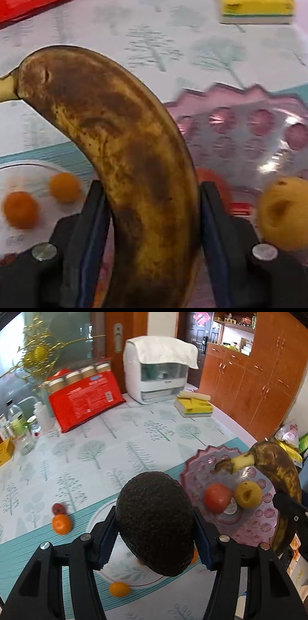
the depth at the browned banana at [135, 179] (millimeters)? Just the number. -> 103
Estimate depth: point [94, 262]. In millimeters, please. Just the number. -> 88
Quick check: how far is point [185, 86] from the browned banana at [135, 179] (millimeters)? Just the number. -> 354
